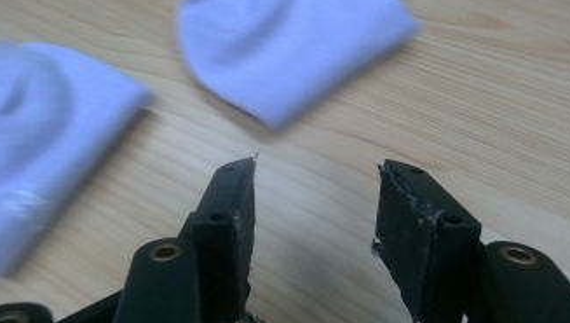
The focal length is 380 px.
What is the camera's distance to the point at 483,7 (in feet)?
0.646

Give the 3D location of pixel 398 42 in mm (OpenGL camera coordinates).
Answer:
(54, 56, -182)

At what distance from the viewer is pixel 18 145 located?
149 millimetres

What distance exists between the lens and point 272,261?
0.128m

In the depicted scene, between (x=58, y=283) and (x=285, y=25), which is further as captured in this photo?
(x=285, y=25)

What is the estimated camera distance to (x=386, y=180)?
0.314 ft

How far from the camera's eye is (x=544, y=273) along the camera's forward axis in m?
0.062

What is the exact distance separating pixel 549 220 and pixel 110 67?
0.599 feet

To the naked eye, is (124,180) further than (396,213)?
Yes

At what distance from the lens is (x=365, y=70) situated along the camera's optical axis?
0.570ft

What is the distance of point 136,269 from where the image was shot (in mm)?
64

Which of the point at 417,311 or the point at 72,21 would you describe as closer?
the point at 417,311

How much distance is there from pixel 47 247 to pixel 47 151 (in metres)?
0.039

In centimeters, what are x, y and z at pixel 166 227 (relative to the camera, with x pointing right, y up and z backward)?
(-4.2, -2.4, -13.4)

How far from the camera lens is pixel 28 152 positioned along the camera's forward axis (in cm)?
14.7

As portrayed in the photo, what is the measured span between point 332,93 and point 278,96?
0.082 feet

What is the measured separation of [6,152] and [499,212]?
0.623 ft

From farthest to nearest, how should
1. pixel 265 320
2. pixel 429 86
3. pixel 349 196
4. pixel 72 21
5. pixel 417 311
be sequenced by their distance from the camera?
1. pixel 72 21
2. pixel 429 86
3. pixel 349 196
4. pixel 265 320
5. pixel 417 311

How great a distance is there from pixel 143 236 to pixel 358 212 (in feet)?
0.253

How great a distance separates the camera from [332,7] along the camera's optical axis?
0.620 ft

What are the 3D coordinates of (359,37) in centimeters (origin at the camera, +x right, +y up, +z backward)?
(3.5, 5.8, -17.9)

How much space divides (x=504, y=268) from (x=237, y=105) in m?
0.116

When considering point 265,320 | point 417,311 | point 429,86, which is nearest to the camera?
point 417,311
